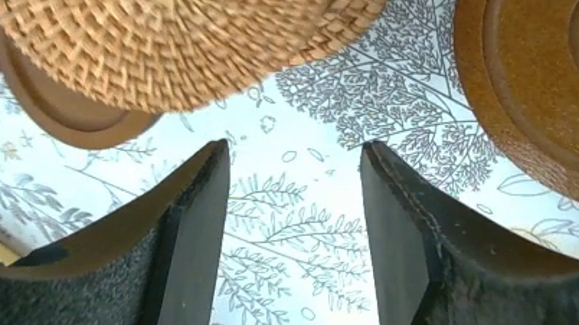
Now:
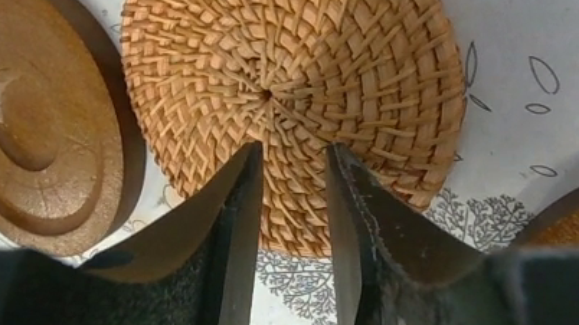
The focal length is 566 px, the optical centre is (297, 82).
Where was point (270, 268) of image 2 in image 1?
[293, 88]
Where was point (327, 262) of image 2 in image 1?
[337, 63]
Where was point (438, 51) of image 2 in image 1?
out of view
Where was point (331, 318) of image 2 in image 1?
[350, 113]
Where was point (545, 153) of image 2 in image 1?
out of view
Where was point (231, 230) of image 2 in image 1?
on the gripper
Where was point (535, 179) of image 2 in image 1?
out of view
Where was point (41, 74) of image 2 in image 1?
out of view
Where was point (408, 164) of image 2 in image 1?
out of view
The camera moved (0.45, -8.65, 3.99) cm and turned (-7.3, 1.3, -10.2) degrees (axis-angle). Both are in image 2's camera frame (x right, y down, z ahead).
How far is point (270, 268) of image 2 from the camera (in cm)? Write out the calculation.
In image 1: (293, 88)
Lens distortion: small
Without the rotation = (293, 88) rotated by (7.3, -1.3, 10.2) degrees = (286, 14)
Disparity in y = 14 - 268 = -254 px
Pixels from centre = 14 - 82 = -68 px
Depth = (focal length * move down - pixels from centre * move ahead) / disparity = (566 * (-8.65) - (-68) * 3.99) / (-254) = (-4895.9 - (-271.32)) / (-254) = -4624.58 / (-254) = 18.2 cm
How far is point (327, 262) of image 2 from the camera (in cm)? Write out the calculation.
In image 1: (337, 63)
Lens distortion: small
Without the rotation = (337, 63) rotated by (7.3, -1.3, 10.2) degrees = (334, -3)
Disparity in y = -3 - 262 = -265 px
Pixels from centre = -3 - 82 = -85 px
Depth = (focal length * move down - pixels from centre * move ahead) / disparity = (566 * (-8.65) - (-85) * 3.99) / (-265) = (-4895.9 - (-339.15)) / (-265) = -4556.75 / (-265) = 17.2 cm
